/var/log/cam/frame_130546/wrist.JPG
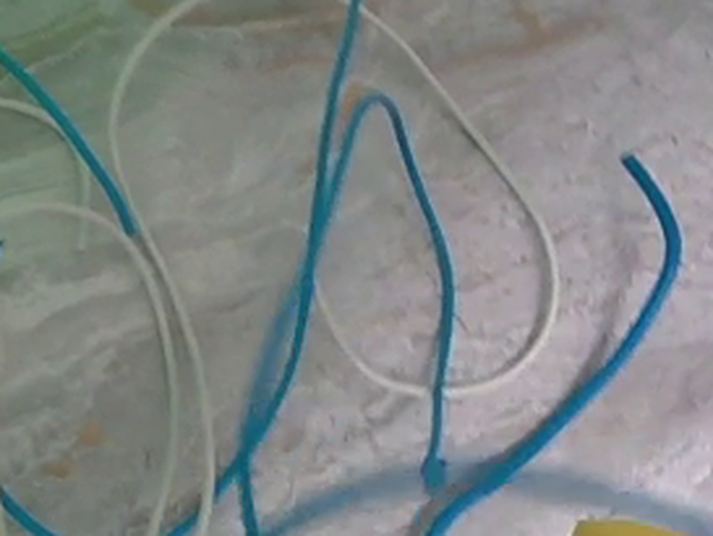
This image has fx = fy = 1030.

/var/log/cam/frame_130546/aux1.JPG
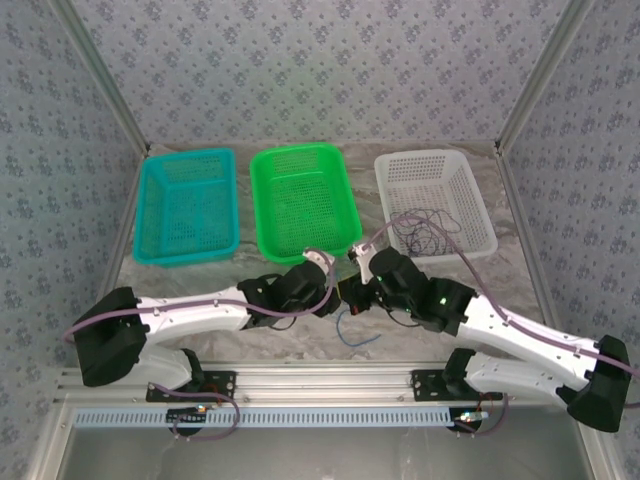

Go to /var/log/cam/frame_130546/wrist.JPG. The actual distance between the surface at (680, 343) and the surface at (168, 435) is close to 11 cm.
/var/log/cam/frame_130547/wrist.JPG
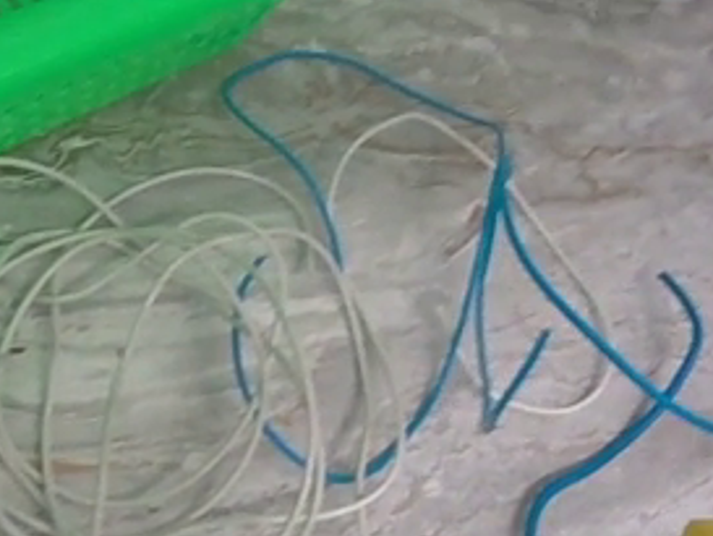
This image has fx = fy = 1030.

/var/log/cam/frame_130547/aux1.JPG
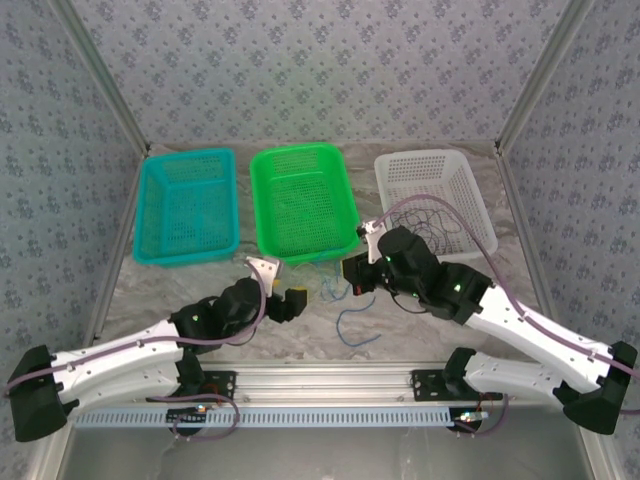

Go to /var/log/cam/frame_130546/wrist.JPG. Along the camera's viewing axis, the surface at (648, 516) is 21 cm out.
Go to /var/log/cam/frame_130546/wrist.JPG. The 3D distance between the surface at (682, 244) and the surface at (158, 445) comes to 12 cm.
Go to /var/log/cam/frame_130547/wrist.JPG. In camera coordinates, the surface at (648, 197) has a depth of 34 cm.
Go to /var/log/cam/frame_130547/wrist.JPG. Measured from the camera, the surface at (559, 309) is 30 cm away.
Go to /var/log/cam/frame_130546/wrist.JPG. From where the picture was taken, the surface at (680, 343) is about 22 cm away.
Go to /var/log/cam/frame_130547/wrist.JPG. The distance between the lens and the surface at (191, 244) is 27 cm.
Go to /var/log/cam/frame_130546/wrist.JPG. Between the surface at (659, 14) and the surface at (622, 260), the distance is 6 cm.
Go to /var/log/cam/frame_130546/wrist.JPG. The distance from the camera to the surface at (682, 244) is 22 cm.
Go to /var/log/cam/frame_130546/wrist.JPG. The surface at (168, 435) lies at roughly 18 cm from the camera.
